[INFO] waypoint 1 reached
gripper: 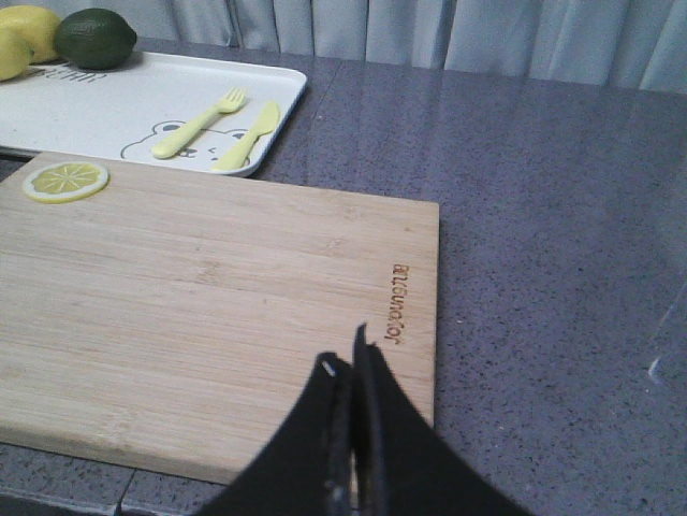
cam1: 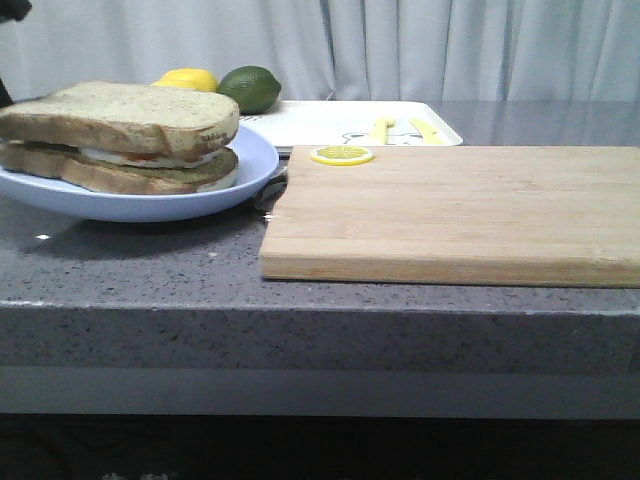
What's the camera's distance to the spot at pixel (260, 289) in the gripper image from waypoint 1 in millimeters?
Roughly 321mm.
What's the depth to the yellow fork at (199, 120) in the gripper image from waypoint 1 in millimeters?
Roughly 517mm.
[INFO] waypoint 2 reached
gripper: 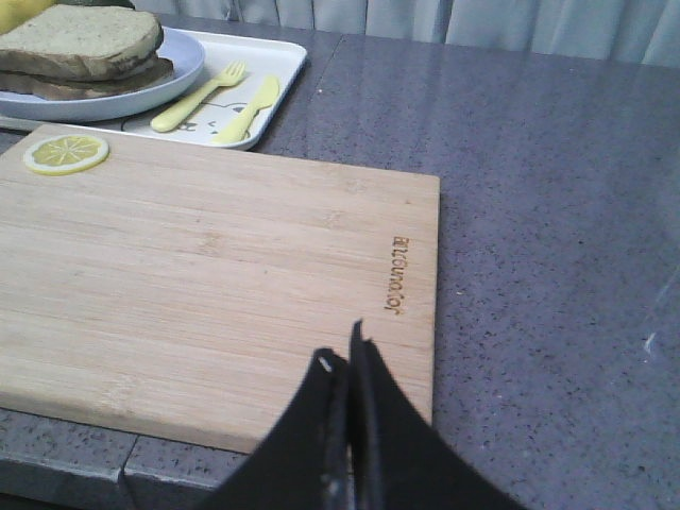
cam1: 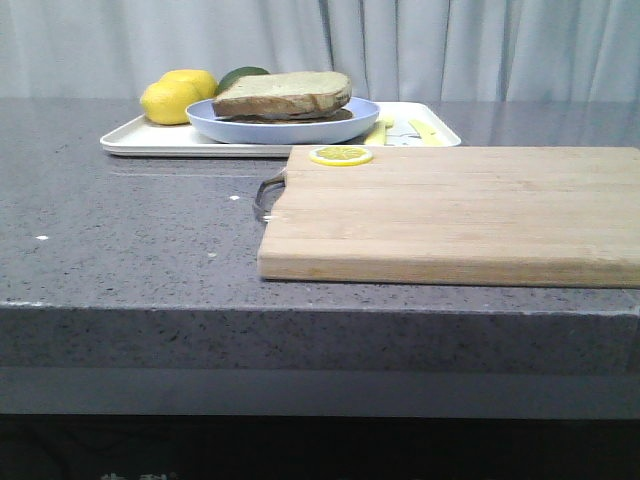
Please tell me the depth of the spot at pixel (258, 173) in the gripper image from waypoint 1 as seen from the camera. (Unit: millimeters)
Roughly 466mm.
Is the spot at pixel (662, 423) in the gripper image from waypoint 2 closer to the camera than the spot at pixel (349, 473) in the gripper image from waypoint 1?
No.
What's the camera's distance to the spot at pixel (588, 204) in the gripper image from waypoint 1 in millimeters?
Roughly 459mm.
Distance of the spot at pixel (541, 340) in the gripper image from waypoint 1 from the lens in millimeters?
Roughly 325mm.
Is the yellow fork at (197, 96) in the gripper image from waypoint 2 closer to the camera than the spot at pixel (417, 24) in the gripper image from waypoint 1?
Yes.
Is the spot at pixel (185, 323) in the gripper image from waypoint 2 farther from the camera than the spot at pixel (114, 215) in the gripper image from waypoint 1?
No.
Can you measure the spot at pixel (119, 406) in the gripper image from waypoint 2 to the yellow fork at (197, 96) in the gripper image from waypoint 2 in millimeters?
Roughly 349mm.
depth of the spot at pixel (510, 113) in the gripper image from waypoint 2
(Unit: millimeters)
Roughly 550mm.
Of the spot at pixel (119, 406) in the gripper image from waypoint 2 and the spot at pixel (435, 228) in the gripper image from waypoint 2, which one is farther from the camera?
The spot at pixel (435, 228) in the gripper image from waypoint 2.
